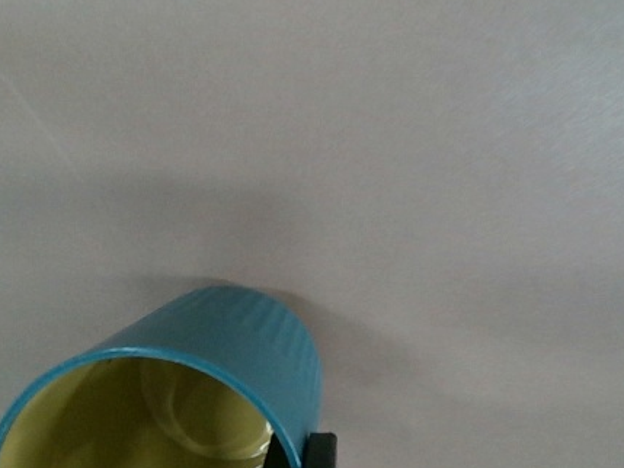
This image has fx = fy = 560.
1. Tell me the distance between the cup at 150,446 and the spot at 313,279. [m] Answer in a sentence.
In the real scene, the cup at 150,446 and the spot at 313,279 are separated by 0.090 m, point to point.
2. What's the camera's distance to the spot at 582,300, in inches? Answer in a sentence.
From the viewpoint of this photo, the spot at 582,300 is 8.9 in away.
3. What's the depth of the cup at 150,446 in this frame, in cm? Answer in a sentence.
The cup at 150,446 lies at roughly 21.5 cm from the camera.
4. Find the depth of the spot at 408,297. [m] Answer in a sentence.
The estimated depth of the spot at 408,297 from the camera is 0.234 m.
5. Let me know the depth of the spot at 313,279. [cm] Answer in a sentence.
From where the picture was taken, the spot at 313,279 is about 23.3 cm away.
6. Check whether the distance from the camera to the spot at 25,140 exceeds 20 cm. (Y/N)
Y
